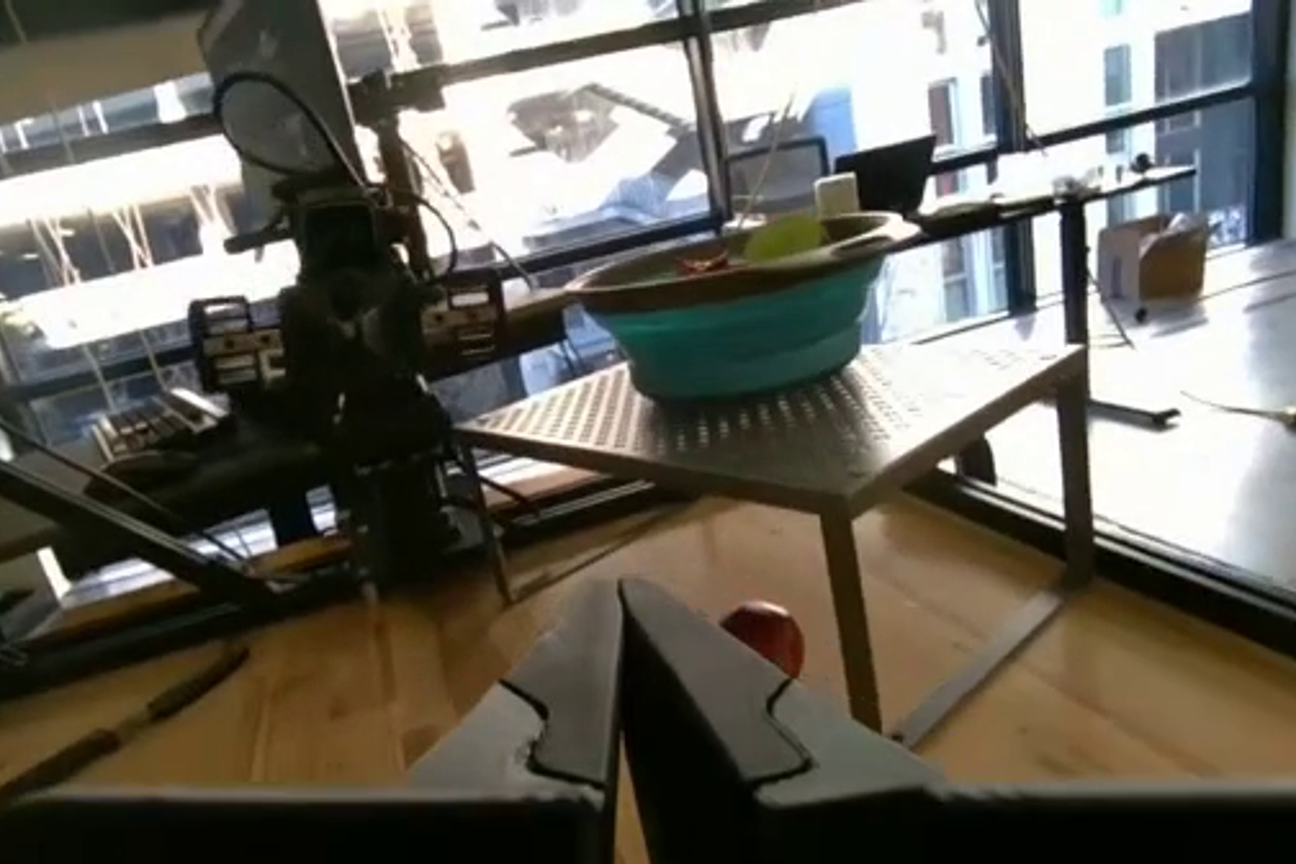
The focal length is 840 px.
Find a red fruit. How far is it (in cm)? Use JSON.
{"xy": [765, 621], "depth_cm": 43.5}
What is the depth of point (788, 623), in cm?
43.3
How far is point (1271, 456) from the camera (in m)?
2.319
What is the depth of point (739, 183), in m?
3.486
